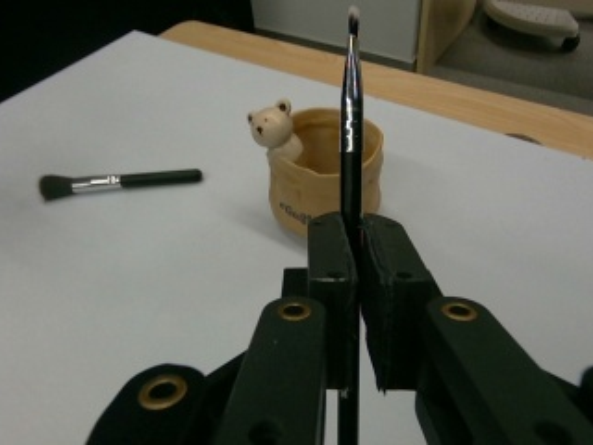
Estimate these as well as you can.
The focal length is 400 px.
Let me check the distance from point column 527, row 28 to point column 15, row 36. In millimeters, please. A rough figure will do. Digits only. 1742
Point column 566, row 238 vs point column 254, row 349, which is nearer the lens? point column 254, row 349
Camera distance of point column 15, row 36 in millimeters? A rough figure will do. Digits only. 1055
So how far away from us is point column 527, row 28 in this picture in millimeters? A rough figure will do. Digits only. 1557
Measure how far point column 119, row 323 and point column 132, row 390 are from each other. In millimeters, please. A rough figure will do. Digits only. 251
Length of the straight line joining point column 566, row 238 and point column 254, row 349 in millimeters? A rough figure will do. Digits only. 302
